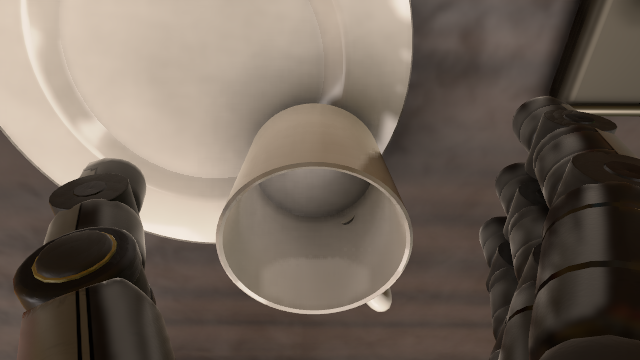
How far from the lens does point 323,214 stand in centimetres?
24.6

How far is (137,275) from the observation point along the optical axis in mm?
98

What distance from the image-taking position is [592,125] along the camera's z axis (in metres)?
0.111

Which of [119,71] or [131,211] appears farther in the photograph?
[119,71]

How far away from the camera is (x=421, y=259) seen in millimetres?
304

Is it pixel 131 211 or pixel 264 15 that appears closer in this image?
pixel 131 211

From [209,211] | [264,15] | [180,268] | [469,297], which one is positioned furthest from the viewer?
[469,297]

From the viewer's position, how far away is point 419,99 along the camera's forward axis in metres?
0.231

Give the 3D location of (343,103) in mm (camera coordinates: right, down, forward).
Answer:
(15, -48, 217)

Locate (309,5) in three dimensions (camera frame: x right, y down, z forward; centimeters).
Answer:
(-0.6, -10.0, 19.7)

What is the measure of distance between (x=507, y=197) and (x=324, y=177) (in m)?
0.115

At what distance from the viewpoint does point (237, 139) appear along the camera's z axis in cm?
23.8

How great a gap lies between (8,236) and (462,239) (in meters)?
0.377

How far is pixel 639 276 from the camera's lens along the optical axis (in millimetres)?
51

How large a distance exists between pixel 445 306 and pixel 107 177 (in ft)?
1.022

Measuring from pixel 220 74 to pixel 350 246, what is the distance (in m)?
0.134

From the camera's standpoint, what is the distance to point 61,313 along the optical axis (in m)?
0.077

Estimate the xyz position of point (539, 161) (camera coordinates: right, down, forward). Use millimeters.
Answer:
(70, -6, 110)

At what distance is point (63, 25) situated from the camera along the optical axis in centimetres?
20.0

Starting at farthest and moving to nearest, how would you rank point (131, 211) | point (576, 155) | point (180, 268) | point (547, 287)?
point (180, 268) → point (131, 211) → point (576, 155) → point (547, 287)

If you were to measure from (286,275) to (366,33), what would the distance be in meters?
0.144

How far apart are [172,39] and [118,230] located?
144mm

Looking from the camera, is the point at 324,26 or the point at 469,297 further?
the point at 469,297
